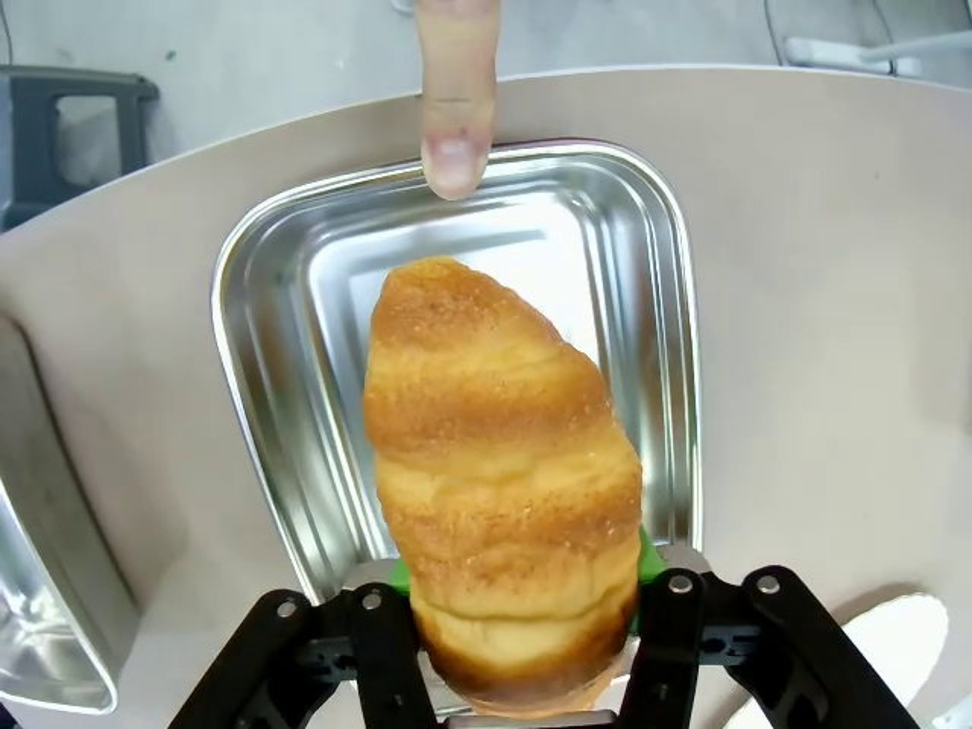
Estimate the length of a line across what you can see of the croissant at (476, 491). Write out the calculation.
Physical span ≈ 5.1 cm
Edge pixels: (384, 520), (631, 444)
Span in the image = √((631 - 384)² + (520 - 444)²) = 258 px
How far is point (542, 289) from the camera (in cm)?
18.7
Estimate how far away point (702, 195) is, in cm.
18.7
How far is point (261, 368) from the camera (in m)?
0.145
